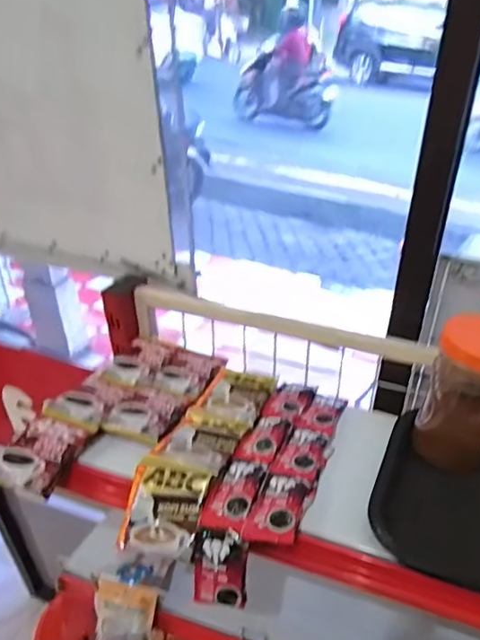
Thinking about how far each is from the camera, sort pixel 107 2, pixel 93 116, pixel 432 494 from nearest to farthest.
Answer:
pixel 432 494 < pixel 107 2 < pixel 93 116

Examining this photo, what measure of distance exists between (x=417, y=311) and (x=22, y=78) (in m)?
0.610

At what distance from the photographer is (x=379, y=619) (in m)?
0.633

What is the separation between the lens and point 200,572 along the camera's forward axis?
1.623 ft

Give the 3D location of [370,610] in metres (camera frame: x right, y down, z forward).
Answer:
(0.185, 0.409, 0.644)

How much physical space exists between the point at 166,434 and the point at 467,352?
1.136 feet

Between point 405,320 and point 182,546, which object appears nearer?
point 182,546

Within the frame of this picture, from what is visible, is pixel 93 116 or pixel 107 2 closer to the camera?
pixel 107 2

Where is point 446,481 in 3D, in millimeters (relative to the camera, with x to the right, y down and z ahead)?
(278, 218, 642)

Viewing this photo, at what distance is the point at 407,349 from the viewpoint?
0.685 meters

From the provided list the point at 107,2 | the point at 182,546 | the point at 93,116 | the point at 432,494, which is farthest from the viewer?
the point at 93,116

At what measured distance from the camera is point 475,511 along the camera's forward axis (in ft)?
1.982

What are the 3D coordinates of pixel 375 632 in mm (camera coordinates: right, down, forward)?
(189, 432, 625)

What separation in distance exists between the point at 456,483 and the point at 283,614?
30.2 cm

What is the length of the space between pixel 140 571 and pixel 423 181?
61.8 centimetres

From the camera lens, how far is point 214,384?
27.67 inches

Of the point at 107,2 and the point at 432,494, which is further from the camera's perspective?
the point at 107,2

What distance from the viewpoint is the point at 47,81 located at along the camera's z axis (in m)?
0.823

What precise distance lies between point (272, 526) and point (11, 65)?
70.2cm

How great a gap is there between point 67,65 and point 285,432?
0.558 m

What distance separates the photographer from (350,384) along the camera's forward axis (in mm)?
732

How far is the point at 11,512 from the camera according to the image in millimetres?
1478

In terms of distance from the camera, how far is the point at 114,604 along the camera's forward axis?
26.13 inches
